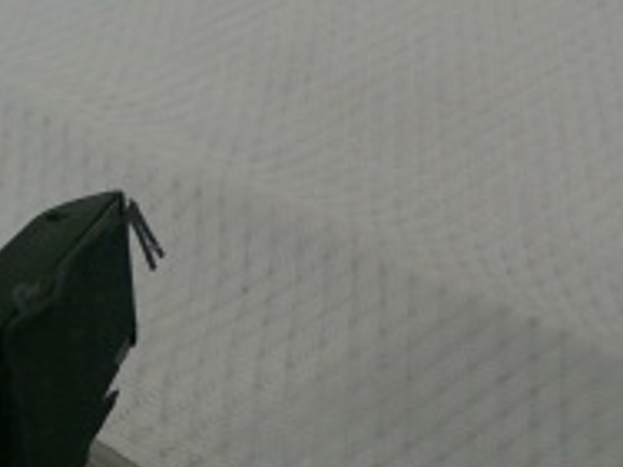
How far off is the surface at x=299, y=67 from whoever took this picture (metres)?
approximately 0.229 metres

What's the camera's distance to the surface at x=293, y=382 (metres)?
approximately 0.178 metres

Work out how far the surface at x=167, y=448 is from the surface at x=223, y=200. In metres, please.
approximately 0.068 metres

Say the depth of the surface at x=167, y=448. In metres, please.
approximately 0.170 metres

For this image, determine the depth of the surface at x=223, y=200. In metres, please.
approximately 0.203 metres

